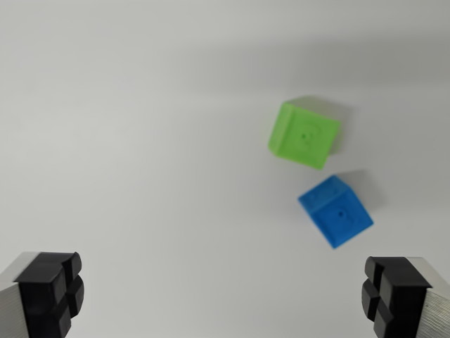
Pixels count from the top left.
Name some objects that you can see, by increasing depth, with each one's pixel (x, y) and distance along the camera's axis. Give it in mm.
1. green cube: [299, 134]; 375 mm
2. blue cube: [332, 205]; 395 mm

